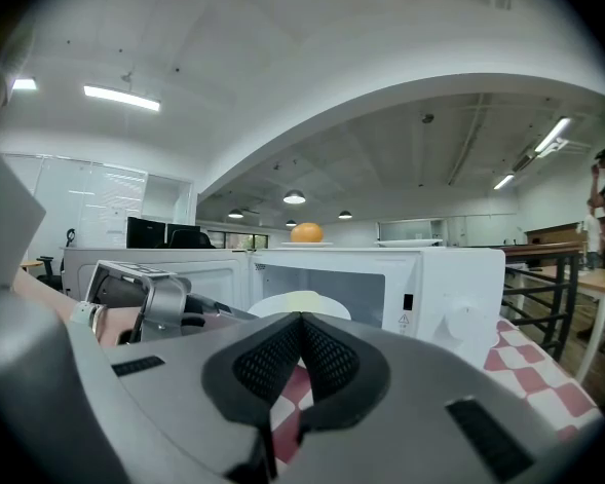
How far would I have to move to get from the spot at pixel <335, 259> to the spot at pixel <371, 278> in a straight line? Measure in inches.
10.6
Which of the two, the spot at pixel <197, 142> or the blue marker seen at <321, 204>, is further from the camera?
not in this picture
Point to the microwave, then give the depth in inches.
<415, 286>, 6.6 inches
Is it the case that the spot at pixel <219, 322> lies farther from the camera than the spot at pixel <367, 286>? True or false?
false
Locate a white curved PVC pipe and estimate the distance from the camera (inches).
not visible
